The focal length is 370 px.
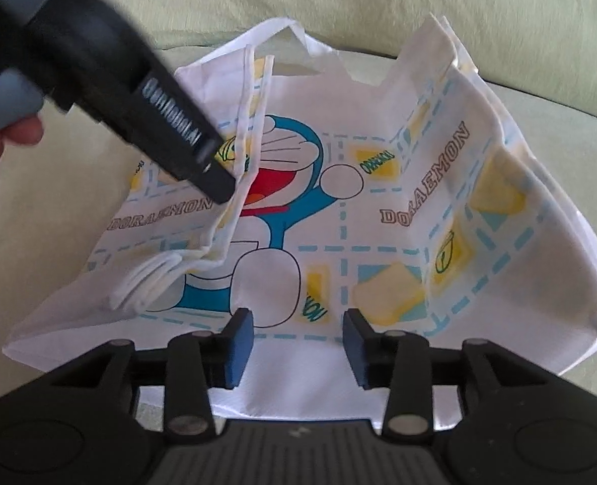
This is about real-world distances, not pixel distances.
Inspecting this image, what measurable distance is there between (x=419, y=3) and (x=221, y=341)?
1.538 ft

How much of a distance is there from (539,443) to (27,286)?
0.286 m

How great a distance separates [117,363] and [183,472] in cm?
4.0

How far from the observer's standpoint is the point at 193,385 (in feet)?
0.235

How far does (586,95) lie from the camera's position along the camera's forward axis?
0.347m

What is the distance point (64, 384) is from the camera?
2.75 inches

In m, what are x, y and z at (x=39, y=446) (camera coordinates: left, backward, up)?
(0.042, -0.044, -0.034)

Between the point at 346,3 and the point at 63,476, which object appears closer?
the point at 63,476

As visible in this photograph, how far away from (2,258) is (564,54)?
62.0cm

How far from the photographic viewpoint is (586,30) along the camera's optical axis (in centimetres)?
29.9

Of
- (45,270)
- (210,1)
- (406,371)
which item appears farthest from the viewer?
(210,1)

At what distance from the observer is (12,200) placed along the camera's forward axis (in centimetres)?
28.6

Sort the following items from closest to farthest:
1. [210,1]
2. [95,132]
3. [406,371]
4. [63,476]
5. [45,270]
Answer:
[63,476] → [406,371] → [45,270] → [95,132] → [210,1]

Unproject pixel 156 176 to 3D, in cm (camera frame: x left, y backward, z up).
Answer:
(11.2, -28.2, 5.2)

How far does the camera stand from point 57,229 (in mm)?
254

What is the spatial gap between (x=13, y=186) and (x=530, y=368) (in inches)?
16.58

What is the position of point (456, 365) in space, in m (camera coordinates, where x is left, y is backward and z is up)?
(-0.040, -0.088, -0.032)

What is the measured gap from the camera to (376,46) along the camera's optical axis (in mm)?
464

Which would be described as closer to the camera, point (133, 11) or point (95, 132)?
point (95, 132)

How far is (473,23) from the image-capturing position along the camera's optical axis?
0.372 meters

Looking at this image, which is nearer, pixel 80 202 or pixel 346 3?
pixel 80 202

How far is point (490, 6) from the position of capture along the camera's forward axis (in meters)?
0.347

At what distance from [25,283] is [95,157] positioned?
15.0cm
